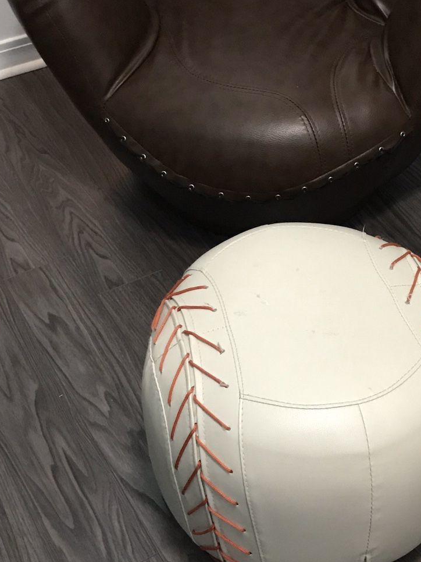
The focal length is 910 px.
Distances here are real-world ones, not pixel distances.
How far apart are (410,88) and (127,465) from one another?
848mm

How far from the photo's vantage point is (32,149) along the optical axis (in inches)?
86.1

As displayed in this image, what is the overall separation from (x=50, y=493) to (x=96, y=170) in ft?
2.75

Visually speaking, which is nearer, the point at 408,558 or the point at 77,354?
the point at 408,558

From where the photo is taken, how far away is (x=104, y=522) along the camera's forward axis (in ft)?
4.81

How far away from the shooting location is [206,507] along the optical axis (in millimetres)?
1229

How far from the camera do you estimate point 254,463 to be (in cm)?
115

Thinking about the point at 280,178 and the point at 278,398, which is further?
the point at 280,178

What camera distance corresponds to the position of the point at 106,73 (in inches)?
67.1

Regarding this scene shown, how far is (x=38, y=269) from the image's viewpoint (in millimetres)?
1890

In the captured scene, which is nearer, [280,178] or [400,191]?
[280,178]

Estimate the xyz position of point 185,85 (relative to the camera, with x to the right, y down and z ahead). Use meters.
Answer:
(-0.05, -0.36, 1.71)

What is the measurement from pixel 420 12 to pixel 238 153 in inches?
16.5

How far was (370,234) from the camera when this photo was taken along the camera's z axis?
1.88 metres

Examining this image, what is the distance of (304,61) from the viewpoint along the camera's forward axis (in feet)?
5.70

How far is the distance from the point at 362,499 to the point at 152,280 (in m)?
0.79

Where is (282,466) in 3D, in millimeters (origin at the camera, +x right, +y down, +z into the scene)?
(91, 233, 1143)

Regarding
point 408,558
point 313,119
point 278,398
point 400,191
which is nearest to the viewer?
point 278,398

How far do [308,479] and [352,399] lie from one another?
11cm

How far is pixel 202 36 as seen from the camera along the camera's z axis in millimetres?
1812

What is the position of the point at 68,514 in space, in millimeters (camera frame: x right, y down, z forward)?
(-225, 371, 1482)

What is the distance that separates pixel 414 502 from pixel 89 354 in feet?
2.39

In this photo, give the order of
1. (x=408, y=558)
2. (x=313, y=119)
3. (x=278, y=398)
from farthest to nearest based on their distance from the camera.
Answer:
(x=313, y=119)
(x=408, y=558)
(x=278, y=398)
